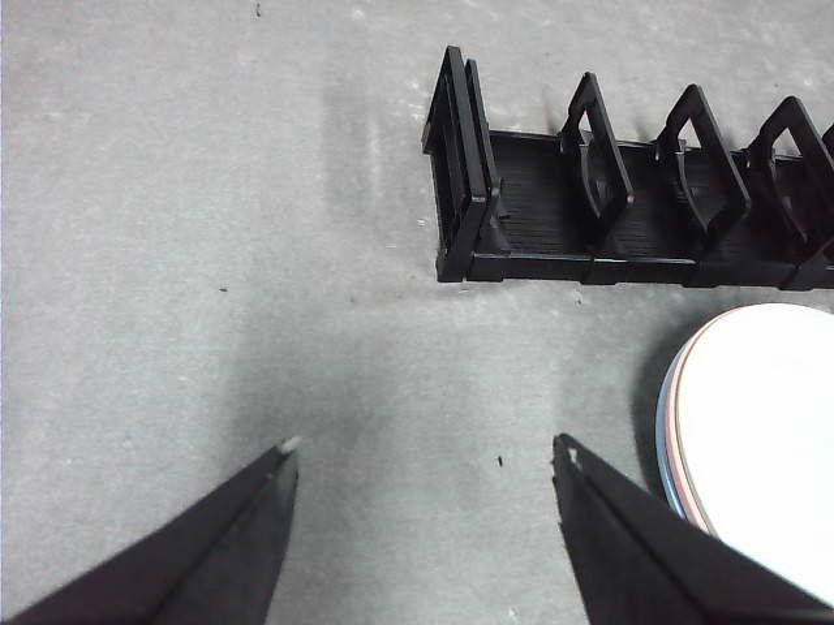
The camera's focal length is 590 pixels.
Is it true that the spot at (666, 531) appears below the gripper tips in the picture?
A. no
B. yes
B
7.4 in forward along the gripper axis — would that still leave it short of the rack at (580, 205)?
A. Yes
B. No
A
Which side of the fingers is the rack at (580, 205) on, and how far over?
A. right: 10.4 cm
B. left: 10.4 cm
A
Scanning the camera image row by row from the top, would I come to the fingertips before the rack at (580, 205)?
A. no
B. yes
A
